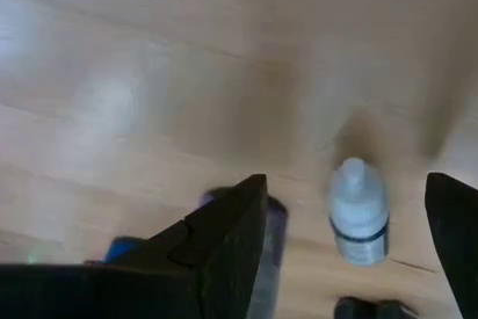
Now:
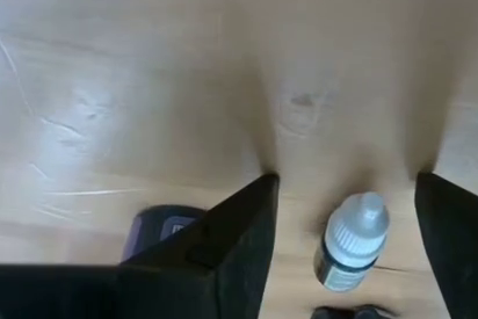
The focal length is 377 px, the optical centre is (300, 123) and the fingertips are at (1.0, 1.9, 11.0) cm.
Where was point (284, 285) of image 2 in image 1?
[311, 273]
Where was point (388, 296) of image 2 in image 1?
[410, 293]
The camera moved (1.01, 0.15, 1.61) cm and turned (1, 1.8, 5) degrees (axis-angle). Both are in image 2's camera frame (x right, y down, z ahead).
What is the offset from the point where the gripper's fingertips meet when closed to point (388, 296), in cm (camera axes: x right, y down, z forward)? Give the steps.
Same point in image 1: (410, 293)
Lens distortion: too large to triangulate
Depth: about 18.1 cm
Right of the camera = (x - centre x) * depth / focal length = (388 - 300) * 18.1 / 377 = 4.2 cm
Down from the camera = (y - centre y) * depth / focal length = (296 - 123) * 18.1 / 377 = 8.3 cm
From the fingertips = (right, down, depth) - fingertips = (4.2, 8.3, 18.1) - (1.0, 1.9, 11.0) = (3.2, 6.4, 7.1) cm
Between the fingers? no
